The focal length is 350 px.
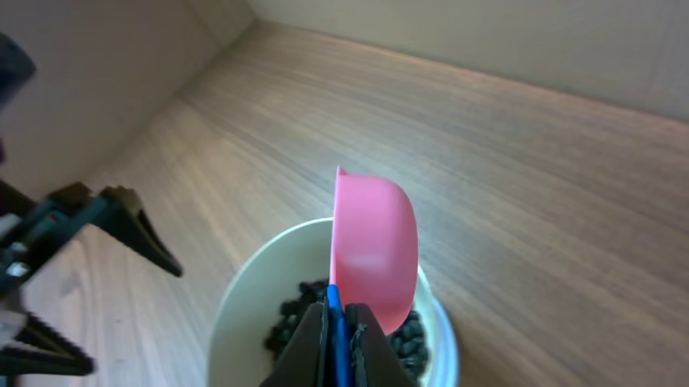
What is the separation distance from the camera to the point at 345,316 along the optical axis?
0.09 meters

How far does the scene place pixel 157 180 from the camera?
0.63 meters

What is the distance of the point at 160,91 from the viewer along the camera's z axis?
78.6cm

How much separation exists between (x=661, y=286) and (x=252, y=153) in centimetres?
48.8

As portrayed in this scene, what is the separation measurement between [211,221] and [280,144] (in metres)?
0.15

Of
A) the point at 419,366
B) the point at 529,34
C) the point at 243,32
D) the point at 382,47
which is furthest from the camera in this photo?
the point at 243,32

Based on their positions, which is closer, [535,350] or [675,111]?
[535,350]

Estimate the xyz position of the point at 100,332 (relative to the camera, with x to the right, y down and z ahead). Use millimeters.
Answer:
(-329, 192, 474)

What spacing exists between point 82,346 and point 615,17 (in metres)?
0.70

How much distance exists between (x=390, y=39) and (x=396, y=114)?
0.478 ft

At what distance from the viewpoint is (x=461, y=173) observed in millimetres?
360

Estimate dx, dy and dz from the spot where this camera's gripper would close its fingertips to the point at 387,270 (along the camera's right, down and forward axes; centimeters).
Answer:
(1.6, -0.7, 2.9)

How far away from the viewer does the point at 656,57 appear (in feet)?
0.91

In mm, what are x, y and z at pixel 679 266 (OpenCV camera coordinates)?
(236, 51, 242)

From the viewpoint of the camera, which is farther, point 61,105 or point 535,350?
point 61,105

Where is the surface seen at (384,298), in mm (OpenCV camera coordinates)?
(15, 37, 123)

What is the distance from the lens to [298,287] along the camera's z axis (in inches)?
12.09

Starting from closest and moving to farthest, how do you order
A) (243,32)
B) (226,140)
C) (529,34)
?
(529,34), (226,140), (243,32)

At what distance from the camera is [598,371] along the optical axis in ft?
0.76

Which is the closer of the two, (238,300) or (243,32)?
(238,300)

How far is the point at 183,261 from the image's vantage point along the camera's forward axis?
18.77 inches

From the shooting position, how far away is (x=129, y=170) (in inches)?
27.87

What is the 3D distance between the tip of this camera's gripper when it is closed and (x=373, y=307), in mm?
30

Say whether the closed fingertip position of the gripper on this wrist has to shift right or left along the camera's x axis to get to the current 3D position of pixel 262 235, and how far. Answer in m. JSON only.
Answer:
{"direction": "left", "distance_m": 0.098}

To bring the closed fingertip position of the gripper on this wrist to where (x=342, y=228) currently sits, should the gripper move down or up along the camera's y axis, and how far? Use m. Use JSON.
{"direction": "up", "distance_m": 0.022}

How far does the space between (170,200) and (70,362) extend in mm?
353

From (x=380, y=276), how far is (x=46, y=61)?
822 millimetres
